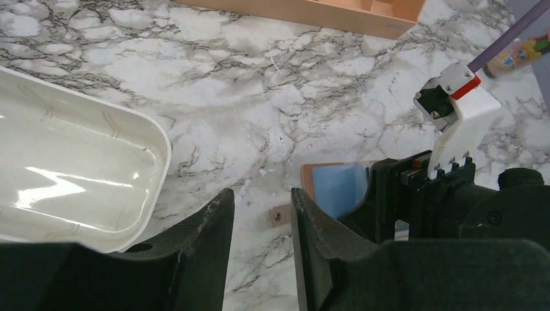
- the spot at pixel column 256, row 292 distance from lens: 288 mm
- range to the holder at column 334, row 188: 331 mm
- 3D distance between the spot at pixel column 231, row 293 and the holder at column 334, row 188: 160 mm
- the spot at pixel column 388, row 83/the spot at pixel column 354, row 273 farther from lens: The spot at pixel column 388, row 83
